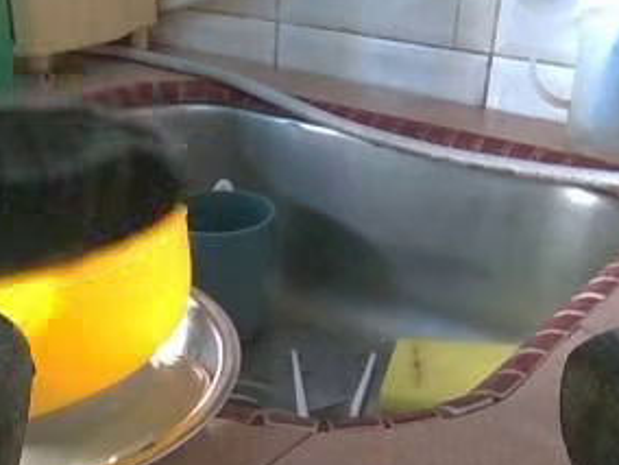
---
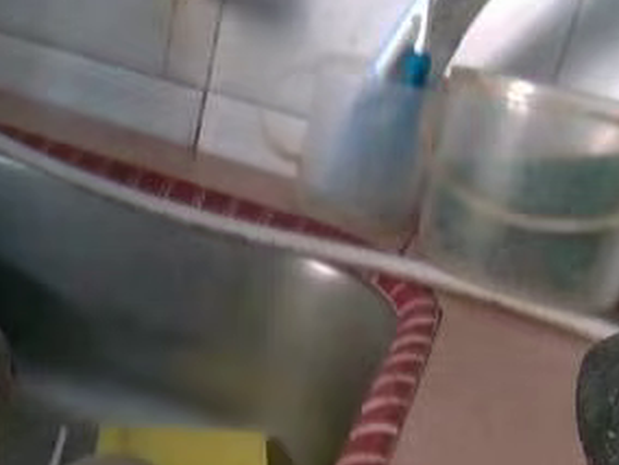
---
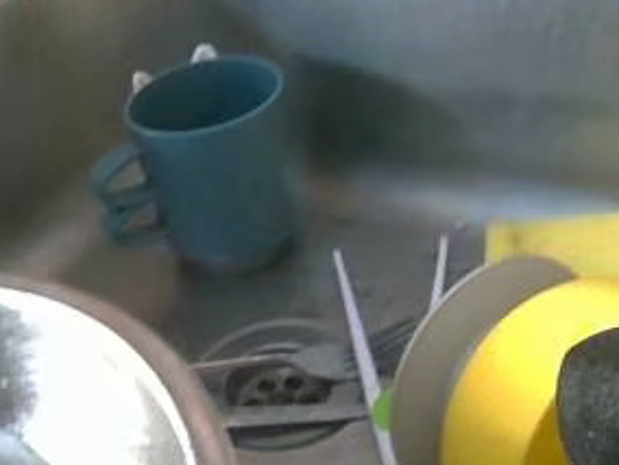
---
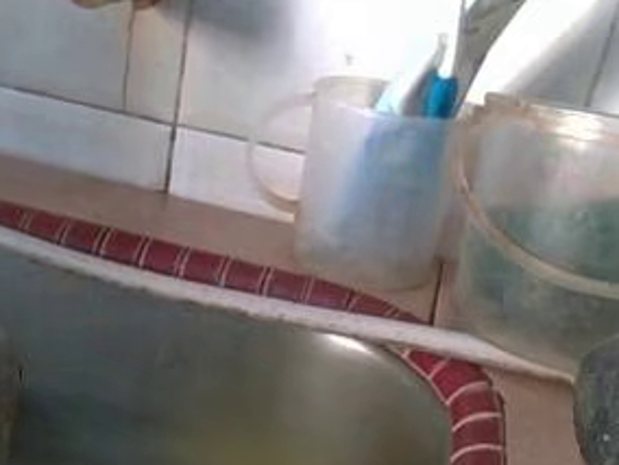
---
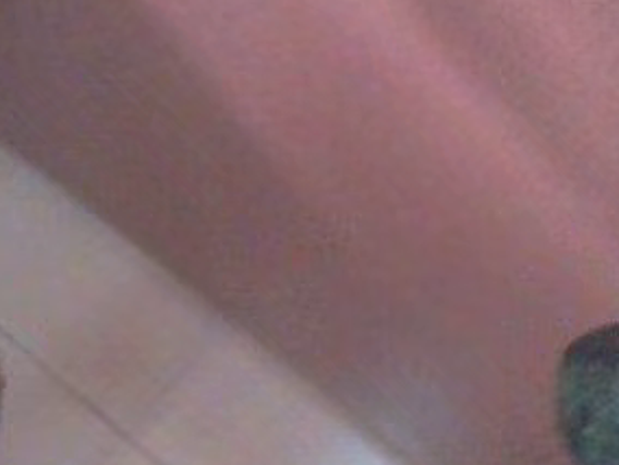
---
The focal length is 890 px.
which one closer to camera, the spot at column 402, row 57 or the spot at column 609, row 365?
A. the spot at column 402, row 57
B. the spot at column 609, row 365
B
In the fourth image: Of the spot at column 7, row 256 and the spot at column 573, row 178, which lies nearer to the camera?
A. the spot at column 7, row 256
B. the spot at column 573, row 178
B
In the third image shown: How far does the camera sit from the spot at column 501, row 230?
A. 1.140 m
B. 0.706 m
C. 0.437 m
C
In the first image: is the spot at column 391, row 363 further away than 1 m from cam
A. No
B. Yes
A
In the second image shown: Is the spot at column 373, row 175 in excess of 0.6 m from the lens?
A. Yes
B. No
B
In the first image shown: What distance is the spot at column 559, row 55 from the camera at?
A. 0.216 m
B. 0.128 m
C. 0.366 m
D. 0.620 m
D
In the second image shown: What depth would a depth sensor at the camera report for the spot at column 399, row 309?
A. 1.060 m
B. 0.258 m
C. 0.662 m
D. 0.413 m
D
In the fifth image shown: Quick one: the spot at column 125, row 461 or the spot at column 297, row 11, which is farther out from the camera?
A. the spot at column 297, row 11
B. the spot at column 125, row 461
B
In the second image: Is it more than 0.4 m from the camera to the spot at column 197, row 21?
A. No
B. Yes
B
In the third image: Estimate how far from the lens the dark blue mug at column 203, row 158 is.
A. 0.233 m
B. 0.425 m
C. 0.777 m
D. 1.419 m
B
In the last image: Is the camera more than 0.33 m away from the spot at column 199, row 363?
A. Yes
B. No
A
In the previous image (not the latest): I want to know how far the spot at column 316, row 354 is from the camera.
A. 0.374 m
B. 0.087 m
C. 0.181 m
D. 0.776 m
A
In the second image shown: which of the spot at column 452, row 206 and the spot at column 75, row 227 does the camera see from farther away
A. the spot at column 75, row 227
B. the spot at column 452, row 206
A
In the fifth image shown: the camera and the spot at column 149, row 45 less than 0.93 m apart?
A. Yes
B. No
A
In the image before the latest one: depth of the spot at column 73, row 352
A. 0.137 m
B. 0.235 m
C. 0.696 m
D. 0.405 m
D
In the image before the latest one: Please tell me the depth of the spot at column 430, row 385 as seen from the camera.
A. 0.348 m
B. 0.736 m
A
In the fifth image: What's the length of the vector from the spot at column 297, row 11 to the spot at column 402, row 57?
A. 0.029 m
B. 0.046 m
B
